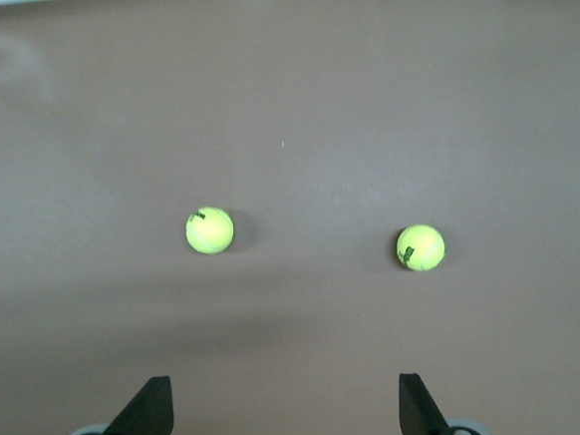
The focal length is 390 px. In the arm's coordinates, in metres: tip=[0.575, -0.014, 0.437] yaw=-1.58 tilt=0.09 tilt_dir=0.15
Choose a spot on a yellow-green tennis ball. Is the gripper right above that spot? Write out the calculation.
Yellow-green tennis ball: pixel (421, 241)
Where the gripper would land: (306, 271)
Gap right in the picture ≈ 0.166 m
Gap up in the picture ≈ 0.046 m
Picture right, in the arm's axes = (cos(yaw), sin(yaw)) = (cos(-1.58), sin(-1.58)) = (-0.009, -1.000)
Picture up, in the arm's axes = (-sin(yaw), cos(yaw)) = (1.000, -0.009)
Move = gap right * picture right + gap up * picture up = 0.166 * (-0.009, -1.000) + 0.046 * (1.000, -0.009) = (0.045, -0.166) m
Goal = tip + move = (0.575, -0.014) + (0.045, -0.166) = (0.620, -0.180) m
Length of the move = sqrt(0.045^2 + (-0.166)^2) = 0.172 m
Lined up (within 0.02 m)? 0.172 >= 0.02, so no
